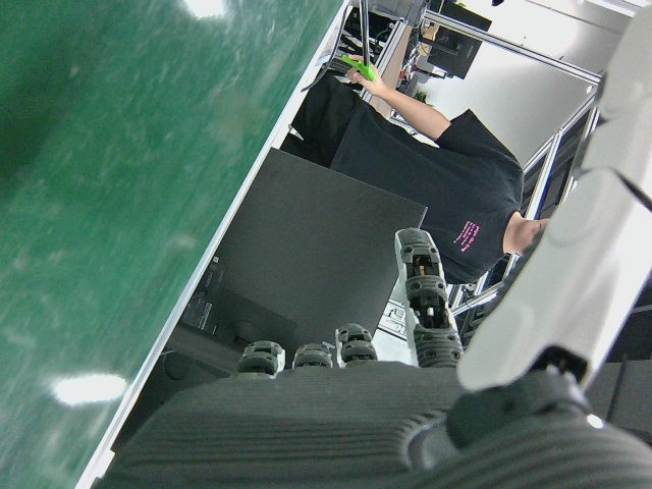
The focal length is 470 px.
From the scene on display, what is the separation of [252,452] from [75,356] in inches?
5.94

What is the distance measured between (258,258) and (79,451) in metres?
0.42

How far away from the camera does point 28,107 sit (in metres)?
0.12

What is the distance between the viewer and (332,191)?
628 mm

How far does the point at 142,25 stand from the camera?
0.473 feet

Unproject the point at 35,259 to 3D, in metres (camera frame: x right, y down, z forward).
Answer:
(-0.089, 0.003, 0.143)

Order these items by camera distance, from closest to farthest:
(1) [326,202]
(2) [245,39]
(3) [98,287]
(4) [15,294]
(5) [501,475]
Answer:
(5) [501,475] < (4) [15,294] < (3) [98,287] < (2) [245,39] < (1) [326,202]

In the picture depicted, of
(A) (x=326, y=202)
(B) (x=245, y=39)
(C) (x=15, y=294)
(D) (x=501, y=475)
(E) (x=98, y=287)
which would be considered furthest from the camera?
(A) (x=326, y=202)

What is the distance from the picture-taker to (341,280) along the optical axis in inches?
24.51

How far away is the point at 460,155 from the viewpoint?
4.946 feet

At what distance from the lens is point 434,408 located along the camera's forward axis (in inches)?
3.28

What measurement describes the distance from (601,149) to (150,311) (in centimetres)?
22.7

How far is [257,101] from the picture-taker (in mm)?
268

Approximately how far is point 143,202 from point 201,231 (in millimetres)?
79

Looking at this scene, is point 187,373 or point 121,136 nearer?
point 121,136

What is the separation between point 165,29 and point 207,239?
0.487ft

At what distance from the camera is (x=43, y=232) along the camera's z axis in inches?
5.57

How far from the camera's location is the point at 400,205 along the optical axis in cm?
60.9

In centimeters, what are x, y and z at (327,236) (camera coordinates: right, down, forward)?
(0.0, -1.5, 62.7)

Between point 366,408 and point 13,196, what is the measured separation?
0.11 metres

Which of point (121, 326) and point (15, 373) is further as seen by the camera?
point (121, 326)

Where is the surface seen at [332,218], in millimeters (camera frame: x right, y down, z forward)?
(7, -39, 626)

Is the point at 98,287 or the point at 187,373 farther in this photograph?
the point at 187,373
